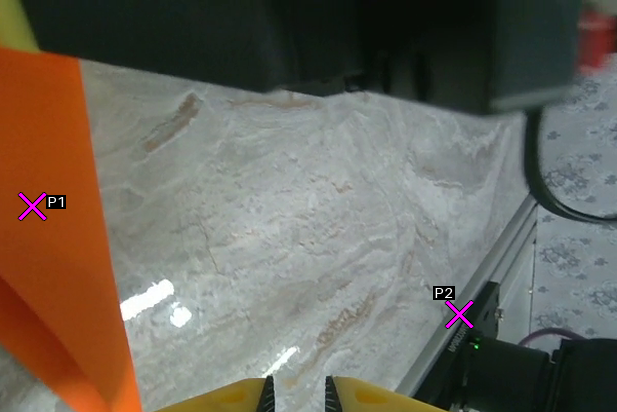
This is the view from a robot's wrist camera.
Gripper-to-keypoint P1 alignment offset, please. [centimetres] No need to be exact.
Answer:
left by 6 cm, then up by 4 cm
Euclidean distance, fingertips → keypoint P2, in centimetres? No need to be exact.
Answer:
29 cm
